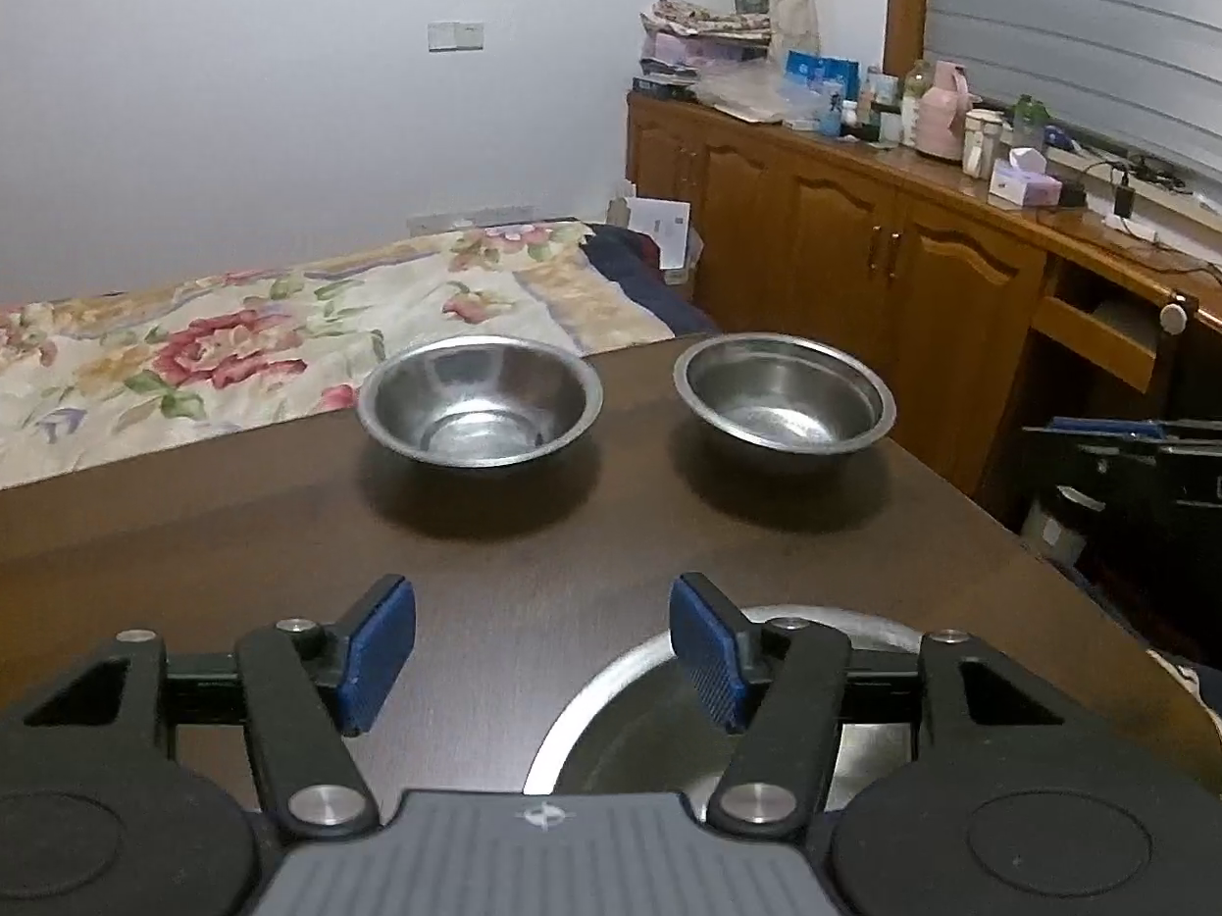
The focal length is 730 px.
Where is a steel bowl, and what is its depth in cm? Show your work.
Position in the image: (489, 402)
Edges: (357, 402), (601, 402)
Size in pixels = 601 - 357 = 244 px
Physical size ~ 13.3 cm
Depth = focal length * physical size / size in pixels = 730 * 13.3 / 244 = 39.8 cm
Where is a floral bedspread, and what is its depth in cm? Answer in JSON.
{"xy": [37, 389], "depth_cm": 96.7}
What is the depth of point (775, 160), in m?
1.681
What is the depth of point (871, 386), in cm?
40.6
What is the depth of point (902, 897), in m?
0.044
